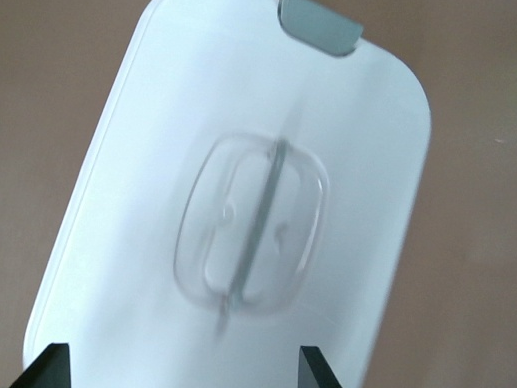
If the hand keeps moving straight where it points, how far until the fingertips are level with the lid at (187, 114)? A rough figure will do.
10 cm
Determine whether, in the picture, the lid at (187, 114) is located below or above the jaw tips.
above
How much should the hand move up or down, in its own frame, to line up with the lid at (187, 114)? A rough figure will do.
12 cm up
